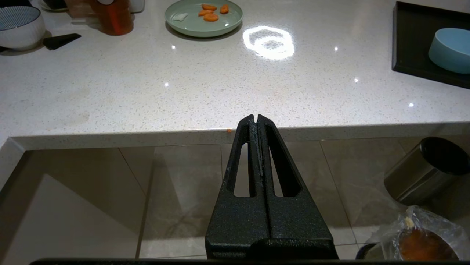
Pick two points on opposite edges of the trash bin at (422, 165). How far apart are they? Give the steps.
Real span ≈ 21.5 cm
Edge pixels: (412, 149), (439, 191)
Apparent span = √((439 - 412)² + (191 - 149)²) = 50 px
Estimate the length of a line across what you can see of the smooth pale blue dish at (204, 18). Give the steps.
Real span ≈ 18.9 cm
Edge pixels: (165, 18), (242, 18)
Apparent span = 242 - 165 = 77 px
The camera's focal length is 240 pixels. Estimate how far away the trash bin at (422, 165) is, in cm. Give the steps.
Distance = focal length × real span / apparent span = 240 × 21.5 / 50 = 103.2 cm
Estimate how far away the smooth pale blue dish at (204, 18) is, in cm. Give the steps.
Distance = focal length × real span / apparent span = 240 × 18.9 / 77 = 58.9 cm
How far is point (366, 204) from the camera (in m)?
1.222
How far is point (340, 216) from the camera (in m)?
1.175
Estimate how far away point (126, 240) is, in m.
0.842
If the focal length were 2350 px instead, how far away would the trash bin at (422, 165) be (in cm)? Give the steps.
Distance = focal length × real span / apparent span = 2350 × 21.5 / 50 = 1010.5 cm
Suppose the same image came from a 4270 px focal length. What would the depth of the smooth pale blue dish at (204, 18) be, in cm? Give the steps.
Distance = focal length × real span / apparent span = 4270 × 18.9 / 77 = 1048.1 cm
